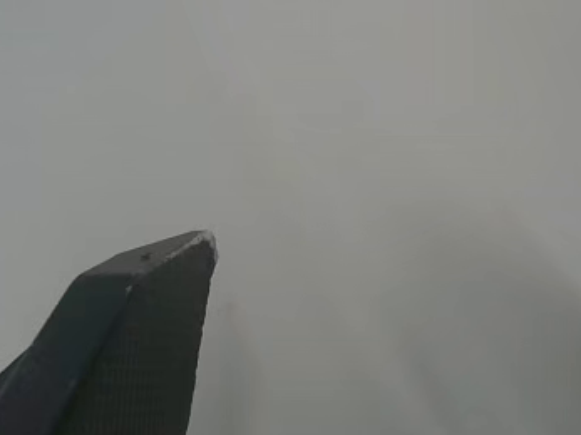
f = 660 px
Q1. Find the depth of pixel (x=543, y=298).
A1. 0.134 metres.

Q2. Checking: how far is pixel (x=417, y=338) from pixel (x=501, y=293)?
A2. 0.020 metres.

Q3. Depth to pixel (x=285, y=199), please.
A3. 0.165 metres.

